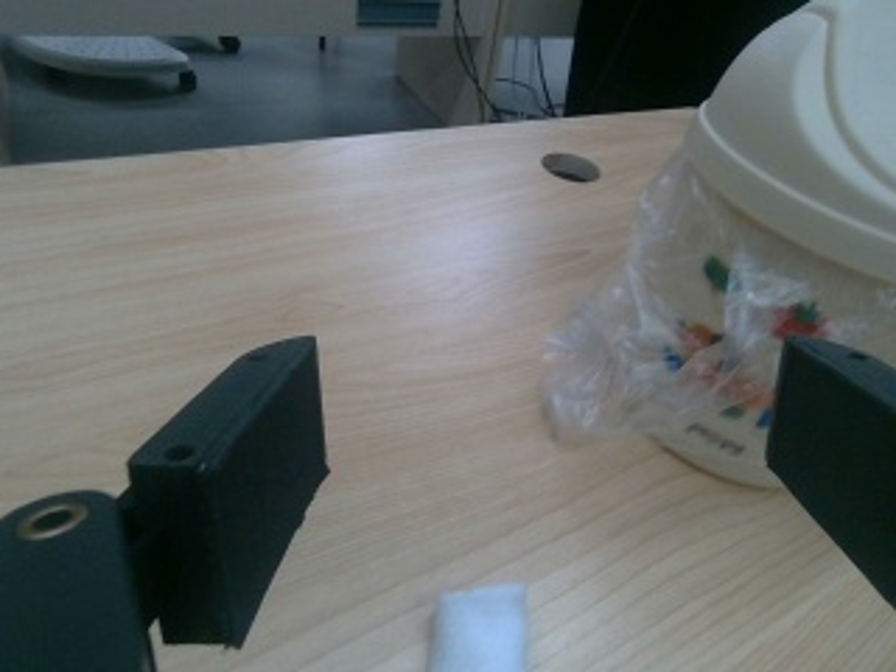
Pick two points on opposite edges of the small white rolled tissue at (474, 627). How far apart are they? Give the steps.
Actual size ≈ 3.1 cm
Opposite edges: (432, 627), (525, 627)
Apparent size = 525 - 432 = 93 px
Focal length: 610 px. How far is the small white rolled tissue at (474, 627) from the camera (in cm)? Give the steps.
Distance from the camera = focal length × actual size / apparent size = 610 × 3.1 / 93 = 20.3 cm
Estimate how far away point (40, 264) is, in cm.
31.2
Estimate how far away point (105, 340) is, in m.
0.282
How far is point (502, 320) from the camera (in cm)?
34.1
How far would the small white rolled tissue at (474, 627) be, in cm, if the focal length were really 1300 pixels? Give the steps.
Distance from the camera = focal length × actual size / apparent size = 1300 × 3.1 / 93 = 43.3 cm
